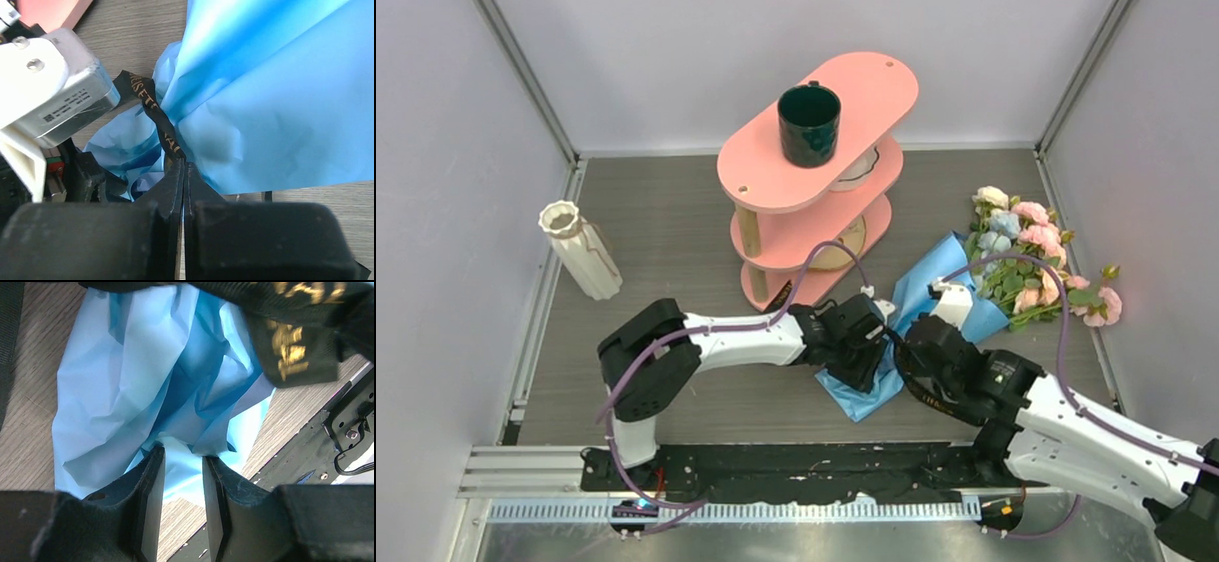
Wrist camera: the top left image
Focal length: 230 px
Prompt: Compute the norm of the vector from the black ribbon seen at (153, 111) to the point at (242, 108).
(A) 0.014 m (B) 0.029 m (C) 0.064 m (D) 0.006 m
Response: (C) 0.064 m

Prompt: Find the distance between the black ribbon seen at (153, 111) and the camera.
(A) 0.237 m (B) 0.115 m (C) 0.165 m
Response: (C) 0.165 m

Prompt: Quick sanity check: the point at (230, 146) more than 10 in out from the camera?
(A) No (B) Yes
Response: (A) No

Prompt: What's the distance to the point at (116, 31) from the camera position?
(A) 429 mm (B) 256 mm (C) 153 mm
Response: (B) 256 mm

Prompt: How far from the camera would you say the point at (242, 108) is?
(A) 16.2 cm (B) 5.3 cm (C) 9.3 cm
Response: (A) 16.2 cm

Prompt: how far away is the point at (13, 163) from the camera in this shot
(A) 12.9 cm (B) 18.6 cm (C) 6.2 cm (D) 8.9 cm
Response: (D) 8.9 cm

